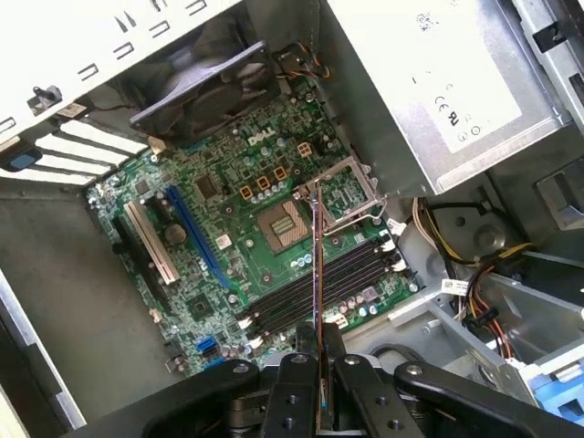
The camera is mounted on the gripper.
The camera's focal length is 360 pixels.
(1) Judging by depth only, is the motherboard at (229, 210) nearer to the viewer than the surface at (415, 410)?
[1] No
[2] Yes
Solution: 1
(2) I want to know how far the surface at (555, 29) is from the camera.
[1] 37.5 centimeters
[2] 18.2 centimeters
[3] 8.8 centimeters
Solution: 2
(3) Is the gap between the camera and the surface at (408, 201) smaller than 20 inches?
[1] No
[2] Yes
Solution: 2
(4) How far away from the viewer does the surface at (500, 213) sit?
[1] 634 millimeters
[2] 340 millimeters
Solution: 2
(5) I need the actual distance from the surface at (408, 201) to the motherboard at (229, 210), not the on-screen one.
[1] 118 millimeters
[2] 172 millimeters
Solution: 2
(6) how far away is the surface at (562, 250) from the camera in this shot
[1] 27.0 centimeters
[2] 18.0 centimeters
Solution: 1
